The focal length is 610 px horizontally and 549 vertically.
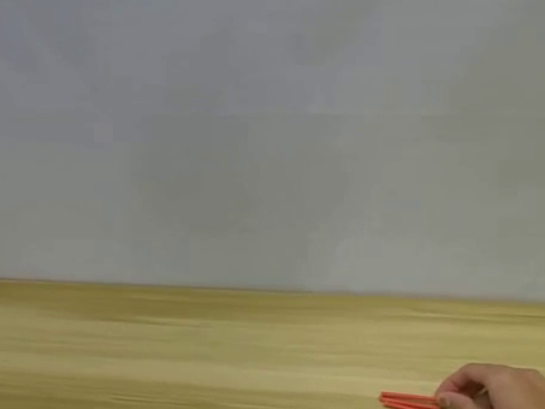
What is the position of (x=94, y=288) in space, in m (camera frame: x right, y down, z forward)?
(-0.224, 0.116, 0.746)

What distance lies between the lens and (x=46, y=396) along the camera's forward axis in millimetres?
614

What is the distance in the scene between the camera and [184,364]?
2.115ft

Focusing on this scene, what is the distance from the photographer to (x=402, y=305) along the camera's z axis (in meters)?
0.695

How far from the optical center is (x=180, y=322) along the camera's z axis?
2.268 ft

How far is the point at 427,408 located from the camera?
586 mm

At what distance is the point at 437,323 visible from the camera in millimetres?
670

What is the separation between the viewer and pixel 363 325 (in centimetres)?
67.3

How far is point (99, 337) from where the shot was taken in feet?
2.213

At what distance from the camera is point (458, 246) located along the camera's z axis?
2.197ft

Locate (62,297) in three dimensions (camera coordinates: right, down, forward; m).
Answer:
(-0.262, 0.126, 0.733)
